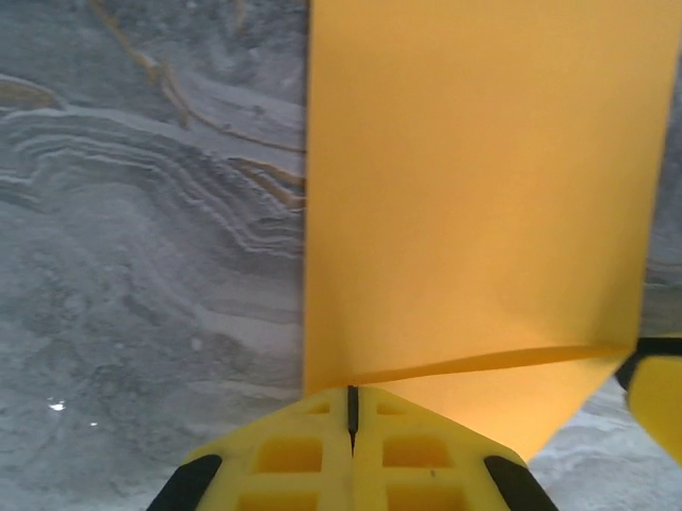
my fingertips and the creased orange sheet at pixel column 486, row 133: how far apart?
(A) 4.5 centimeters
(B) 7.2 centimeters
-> B
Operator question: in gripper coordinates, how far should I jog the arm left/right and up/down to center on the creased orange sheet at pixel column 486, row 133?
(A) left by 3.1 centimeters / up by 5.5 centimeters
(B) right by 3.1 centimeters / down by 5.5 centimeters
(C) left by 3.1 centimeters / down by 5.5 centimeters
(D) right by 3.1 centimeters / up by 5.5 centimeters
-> D
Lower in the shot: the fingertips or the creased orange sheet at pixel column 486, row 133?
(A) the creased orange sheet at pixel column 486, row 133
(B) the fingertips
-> B
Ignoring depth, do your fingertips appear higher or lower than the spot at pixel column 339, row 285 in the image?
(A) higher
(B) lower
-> B
